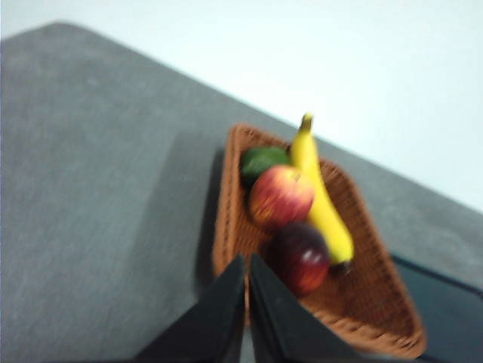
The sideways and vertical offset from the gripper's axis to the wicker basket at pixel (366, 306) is one hundred sixteen millimetres to the right and one hundred sixty-two millimetres down.
